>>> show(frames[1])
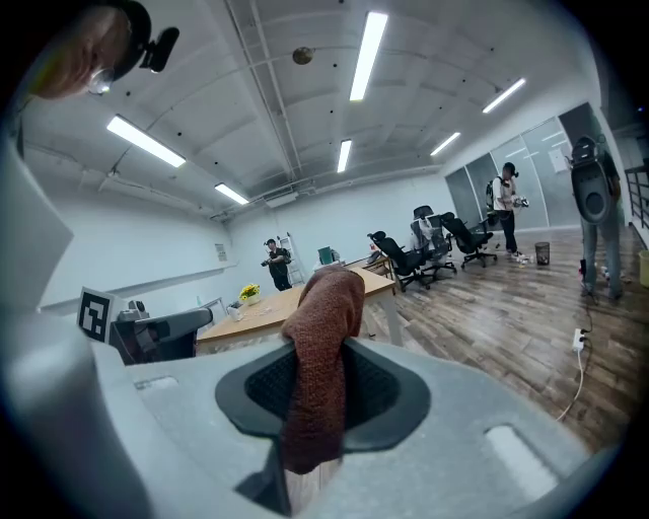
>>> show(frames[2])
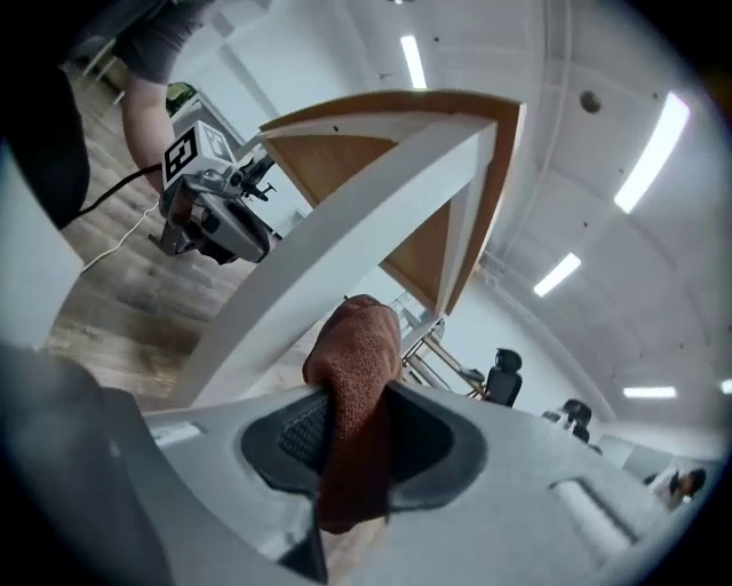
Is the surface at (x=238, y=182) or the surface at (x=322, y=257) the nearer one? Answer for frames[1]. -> The surface at (x=322, y=257).
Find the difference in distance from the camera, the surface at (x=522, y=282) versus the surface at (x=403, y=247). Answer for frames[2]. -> 2.3 metres.
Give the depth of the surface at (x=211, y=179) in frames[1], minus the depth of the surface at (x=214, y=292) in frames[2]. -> 1.9 metres.
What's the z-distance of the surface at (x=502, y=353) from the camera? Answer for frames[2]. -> 1.1 metres.
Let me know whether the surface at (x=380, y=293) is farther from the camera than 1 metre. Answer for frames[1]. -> No.
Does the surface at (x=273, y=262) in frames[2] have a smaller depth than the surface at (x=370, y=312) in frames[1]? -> Yes.
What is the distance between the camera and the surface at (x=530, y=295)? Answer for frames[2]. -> 3.0 metres.
